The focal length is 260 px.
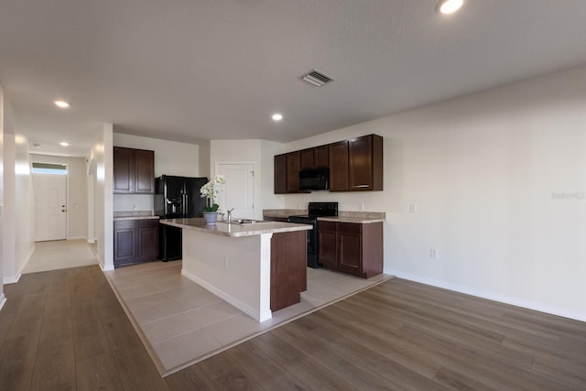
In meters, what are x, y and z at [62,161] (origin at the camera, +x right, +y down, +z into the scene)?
(-6.97, -1.03, 7.86)

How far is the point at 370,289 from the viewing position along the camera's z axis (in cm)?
342

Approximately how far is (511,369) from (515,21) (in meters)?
2.51

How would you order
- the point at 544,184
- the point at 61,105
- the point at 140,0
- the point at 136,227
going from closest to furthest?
the point at 140,0, the point at 544,184, the point at 61,105, the point at 136,227

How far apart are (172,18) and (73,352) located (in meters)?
2.64

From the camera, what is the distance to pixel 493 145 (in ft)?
10.2

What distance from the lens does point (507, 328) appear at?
240cm

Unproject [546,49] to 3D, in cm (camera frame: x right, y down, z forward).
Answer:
(223, -128, 228)

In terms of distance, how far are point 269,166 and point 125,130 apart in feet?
9.31

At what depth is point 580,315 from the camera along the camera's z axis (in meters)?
2.56

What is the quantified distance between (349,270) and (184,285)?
239 centimetres

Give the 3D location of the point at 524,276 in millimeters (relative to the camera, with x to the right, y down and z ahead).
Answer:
(2567, 895, 2881)

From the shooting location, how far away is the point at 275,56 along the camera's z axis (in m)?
2.37

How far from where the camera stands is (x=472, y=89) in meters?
3.09

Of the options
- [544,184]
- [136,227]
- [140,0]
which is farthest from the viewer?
[136,227]

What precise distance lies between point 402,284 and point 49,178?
9.80 m

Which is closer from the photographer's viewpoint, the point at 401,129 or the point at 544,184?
the point at 544,184

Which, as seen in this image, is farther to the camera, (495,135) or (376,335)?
(495,135)

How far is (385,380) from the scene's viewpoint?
5.63 feet

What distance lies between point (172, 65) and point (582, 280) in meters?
4.54

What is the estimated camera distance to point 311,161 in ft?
16.6

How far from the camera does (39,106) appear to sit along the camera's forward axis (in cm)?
357

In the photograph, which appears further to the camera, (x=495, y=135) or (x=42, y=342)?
(x=495, y=135)
